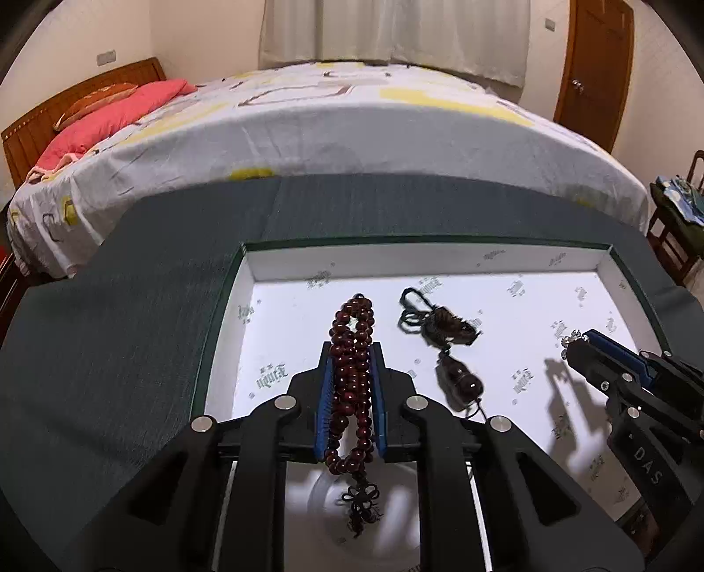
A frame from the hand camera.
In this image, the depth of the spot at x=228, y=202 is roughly 295 millimetres.
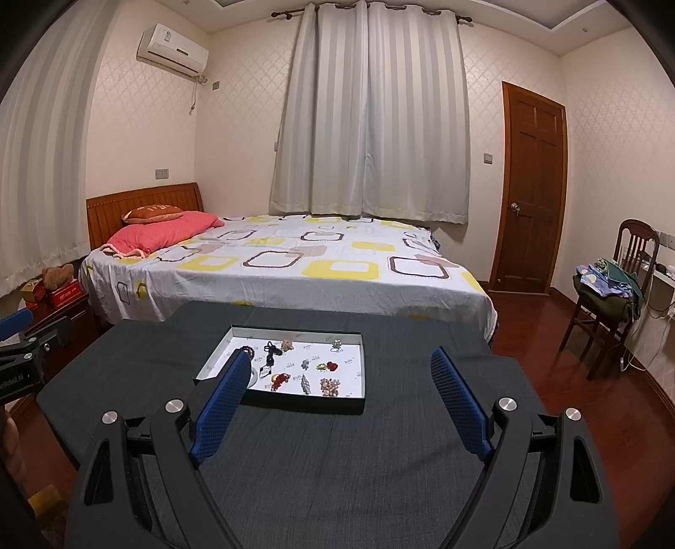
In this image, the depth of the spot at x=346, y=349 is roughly 584 millimetres.
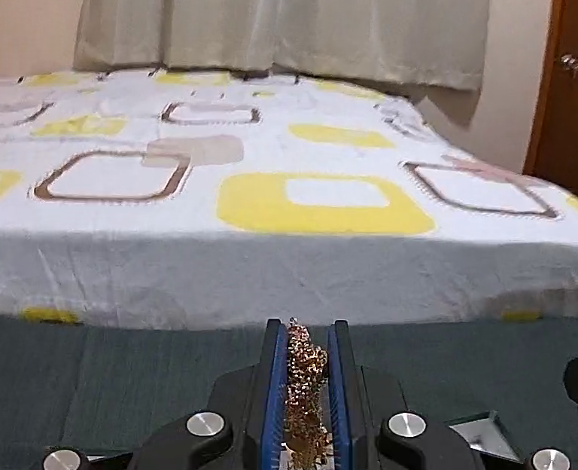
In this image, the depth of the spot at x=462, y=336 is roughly 482 millimetres.
